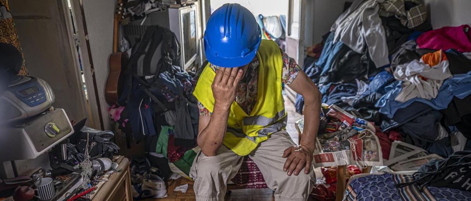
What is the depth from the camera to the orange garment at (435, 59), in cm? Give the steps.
Edges: (423, 62), (445, 54)
Physical span across the line of sight: about 18.6 cm
Span in the image = sqrt((445 - 423)^2 + (62 - 54)^2) = 23 px
Focal length: about 310 px
Distance = focal length * physical span / span in the image = 310 * 18.6 / 23 = 250.7 cm
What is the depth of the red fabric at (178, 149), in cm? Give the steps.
Edges: (172, 134), (172, 162)
Physical span across the line of sight: about 20.4 cm
Span in the image = 162 - 134 = 28 px
Distance = focal length * physical span / span in the image = 310 * 20.4 / 28 = 225.9 cm
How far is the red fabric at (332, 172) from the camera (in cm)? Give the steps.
Edges: (323, 176), (360, 169)
Physical span across the line of sight: about 26.3 cm
Span in the image = sqrt((360 - 323)^2 + (176 - 169)^2) = 38 px
Distance = focal length * physical span / span in the image = 310 * 26.3 / 38 = 214.6 cm
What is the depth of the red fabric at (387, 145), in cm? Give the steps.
Edges: (387, 131), (387, 159)
Physical span across the line of sight: about 21.8 cm
Span in the image = 159 - 131 = 28 px
Distance = focal length * physical span / span in the image = 310 * 21.8 / 28 = 241.4 cm
